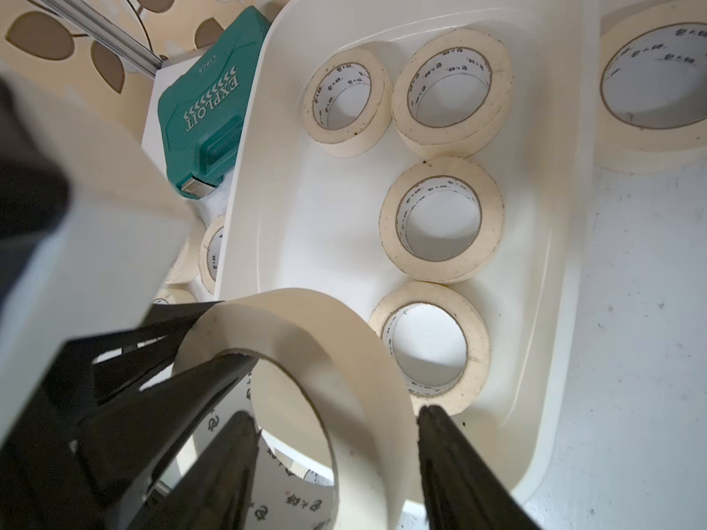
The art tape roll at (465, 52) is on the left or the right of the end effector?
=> Right
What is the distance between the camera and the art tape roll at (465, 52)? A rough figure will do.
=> 0.30 m
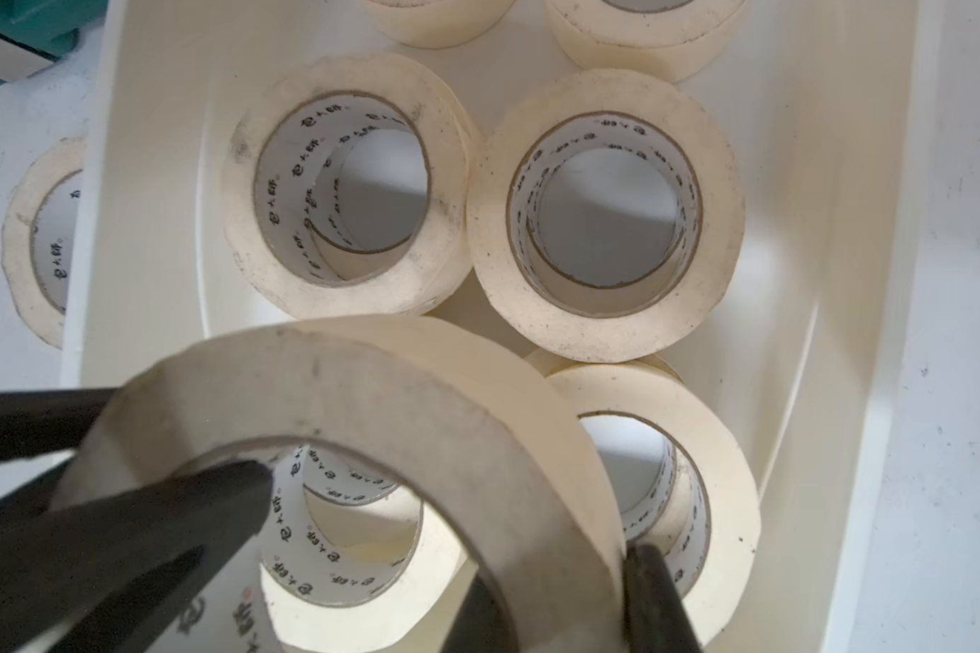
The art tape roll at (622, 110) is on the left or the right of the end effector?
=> Right
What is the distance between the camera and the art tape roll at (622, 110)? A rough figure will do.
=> 0.20 m
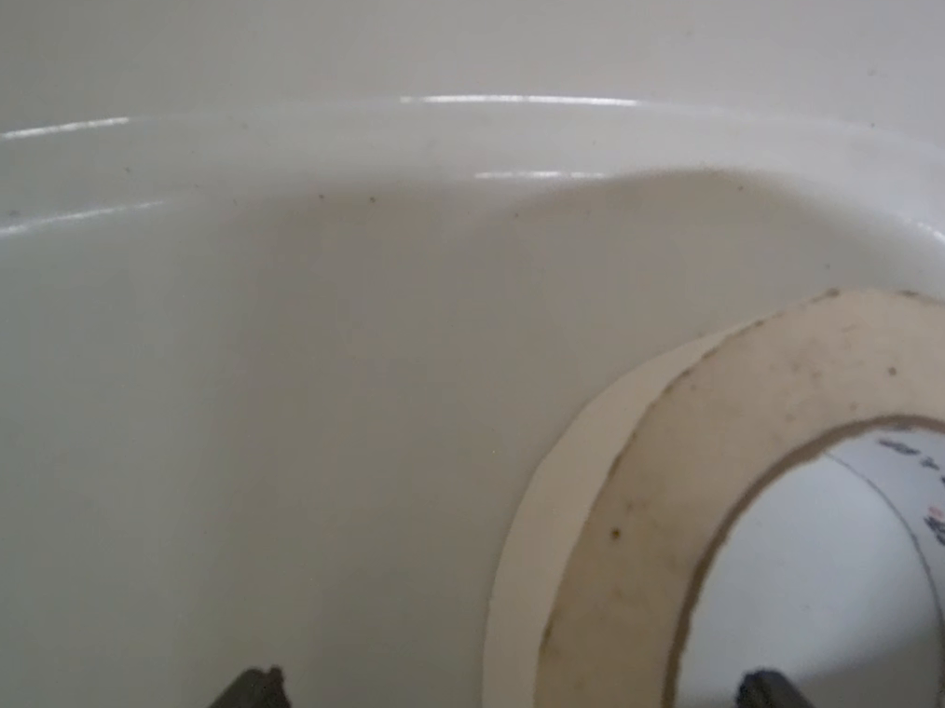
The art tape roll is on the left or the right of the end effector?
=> Right
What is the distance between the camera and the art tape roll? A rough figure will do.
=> 0.13 m
